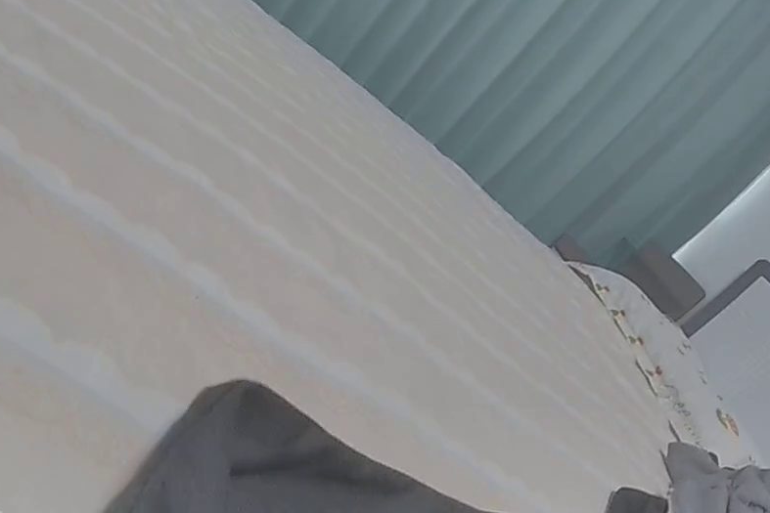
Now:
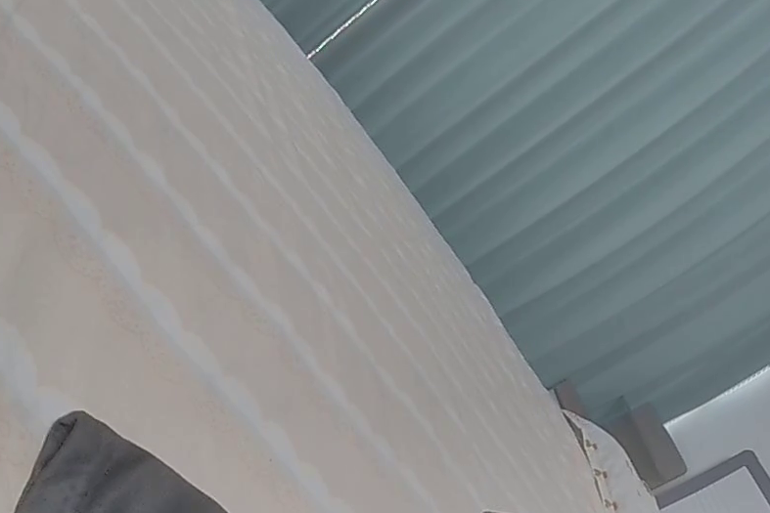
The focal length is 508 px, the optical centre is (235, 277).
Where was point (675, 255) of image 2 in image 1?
[642, 83]
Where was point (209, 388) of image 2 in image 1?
[110, 237]
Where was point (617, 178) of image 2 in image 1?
[563, 19]
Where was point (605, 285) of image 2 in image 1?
[579, 129]
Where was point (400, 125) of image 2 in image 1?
[335, 18]
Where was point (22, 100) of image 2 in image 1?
out of view
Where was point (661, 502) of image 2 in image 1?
[688, 331]
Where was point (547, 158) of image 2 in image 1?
[488, 16]
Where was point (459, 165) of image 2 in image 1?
[404, 43]
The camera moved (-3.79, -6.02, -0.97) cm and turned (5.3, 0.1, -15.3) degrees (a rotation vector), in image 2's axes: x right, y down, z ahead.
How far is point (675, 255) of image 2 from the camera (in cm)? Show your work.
In image 1: (642, 83)
Lens distortion: too large to triangulate
Estimated depth ~ 122.9 cm
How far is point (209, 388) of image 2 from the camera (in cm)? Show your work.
In image 1: (110, 237)
Lens distortion: small
Without the rotation = (110, 237) rotated by (-5.3, -0.1, 15.3) degrees = (119, 252)
Parallax in y = 252 - 388 = -136 px
Pixels from centre = 252 - 277 = -25 px
Depth = (focal length * move down - pixels from centre * move ahead) / parallax = (508 * (-6.02) - (-25) * (-0.97)) / (-136) = (-3058.16 - 24.25) / (-136) = -3082.41 / (-136) = 22.7 cm
